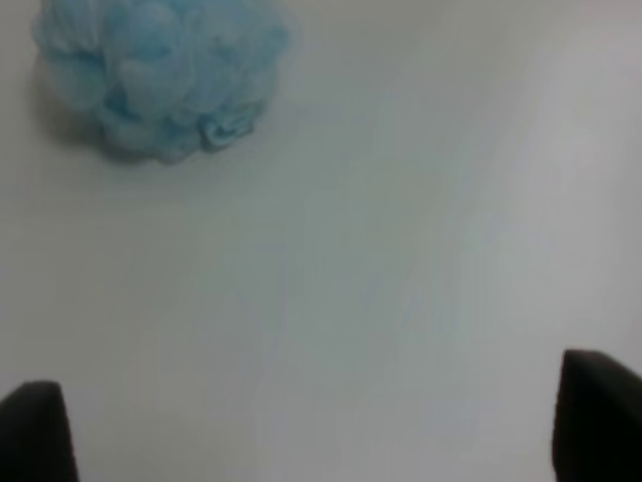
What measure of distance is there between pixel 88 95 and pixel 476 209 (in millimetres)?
229

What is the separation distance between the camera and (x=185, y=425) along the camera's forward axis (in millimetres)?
380

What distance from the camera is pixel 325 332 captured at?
40.4cm

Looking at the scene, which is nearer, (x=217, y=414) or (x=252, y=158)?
(x=217, y=414)

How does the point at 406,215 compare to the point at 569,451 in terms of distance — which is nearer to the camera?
the point at 569,451

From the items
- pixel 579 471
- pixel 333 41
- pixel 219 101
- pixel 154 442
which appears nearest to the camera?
pixel 579 471

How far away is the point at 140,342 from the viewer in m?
0.410

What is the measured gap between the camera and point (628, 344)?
0.387m

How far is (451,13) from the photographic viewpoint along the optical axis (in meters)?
0.548

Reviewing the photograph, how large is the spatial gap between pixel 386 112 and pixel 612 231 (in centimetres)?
16.0

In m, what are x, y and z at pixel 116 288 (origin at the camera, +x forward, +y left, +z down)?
(0.430, 0.114, 0.027)

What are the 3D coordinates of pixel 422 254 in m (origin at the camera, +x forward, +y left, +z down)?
(0.429, -0.058, 0.007)

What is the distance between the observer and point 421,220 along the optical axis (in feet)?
1.456

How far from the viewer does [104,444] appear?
1.239ft

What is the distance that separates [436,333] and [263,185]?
0.144 metres

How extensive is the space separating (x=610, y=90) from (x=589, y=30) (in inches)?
2.33

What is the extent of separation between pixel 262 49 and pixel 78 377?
0.683 ft

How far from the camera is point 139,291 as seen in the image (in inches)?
16.85

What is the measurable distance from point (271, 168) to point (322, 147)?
36 millimetres

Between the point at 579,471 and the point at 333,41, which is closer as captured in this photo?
the point at 579,471

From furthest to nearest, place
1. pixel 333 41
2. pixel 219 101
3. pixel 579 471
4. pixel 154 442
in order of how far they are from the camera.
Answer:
pixel 333 41 > pixel 219 101 > pixel 154 442 > pixel 579 471

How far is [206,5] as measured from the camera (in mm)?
416

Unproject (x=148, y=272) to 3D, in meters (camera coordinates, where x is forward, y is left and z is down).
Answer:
(0.435, 0.097, 0.018)
